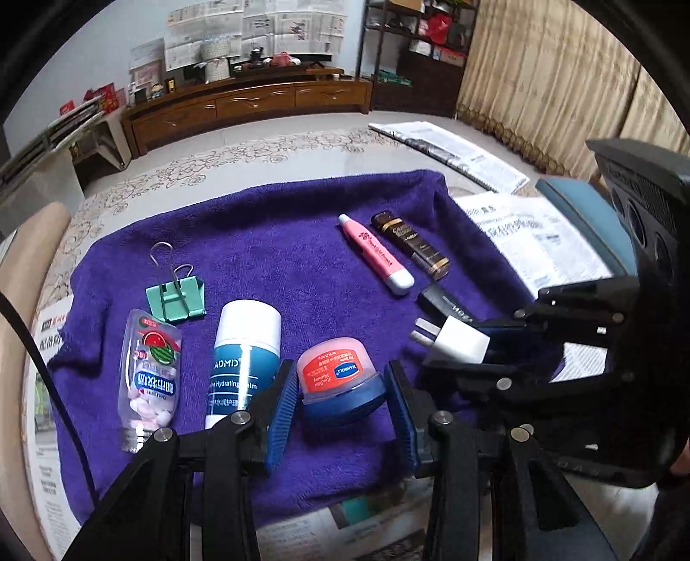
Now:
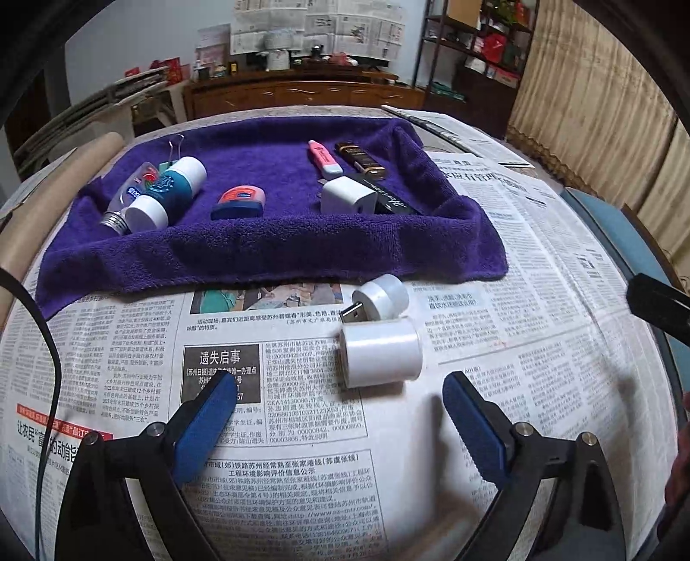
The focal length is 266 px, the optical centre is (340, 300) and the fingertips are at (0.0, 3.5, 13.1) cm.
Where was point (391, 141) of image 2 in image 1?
[434, 208]
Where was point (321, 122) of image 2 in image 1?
[345, 187]
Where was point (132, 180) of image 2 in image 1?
[133, 347]
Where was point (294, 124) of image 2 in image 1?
[312, 193]
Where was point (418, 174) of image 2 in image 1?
[487, 270]
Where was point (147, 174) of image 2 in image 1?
[150, 333]
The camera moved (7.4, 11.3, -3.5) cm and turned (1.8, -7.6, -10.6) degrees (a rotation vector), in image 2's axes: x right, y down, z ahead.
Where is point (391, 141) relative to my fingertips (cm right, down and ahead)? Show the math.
In image 1: (434, 208)
Lens distortion: large, but it has little effect on this depth
Corrected for the turn = (434, 208) rotated by (-1.8, 7.6, 10.6) degrees = (490, 235)
Shift in x = 490 − 391 = 99 px
Pixels from centre = 490 − 340 = 150 px
Depth = (focal length × move right − pixels from centre × move ahead) ÷ shift = (266 × 7.4 − 150 × (-3.5)) ÷ 99 = (1968.4 − (-525)) ÷ 99 = 2493.4 ÷ 99 = 25.2 cm
Right of the camera ≈ 5.6 cm
Down from the camera ≈ -17.5 cm
Offset = (right, down, depth) − fingertips = (5.6, -17.5, 25.2) − (0.0, 3.5, 13.1) = (5.6, -21.0, 12.1) cm
If I closed now, would that point be between the fingertips? no
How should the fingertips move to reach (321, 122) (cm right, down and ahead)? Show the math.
In image 1: (345, 187)
Lens distortion: too large to triangulate
Depth ≈ 24.9 cm
Right of the camera ≈ -2.2 cm
Down from the camera ≈ -19.9 cm
Offset = (right, down, depth) − fingertips = (-2.2, -19.9, 24.9) − (0.0, 3.5, 13.1) = (-2.2, -23.4, 11.8) cm
If I closed now, would that point be between the fingertips? no
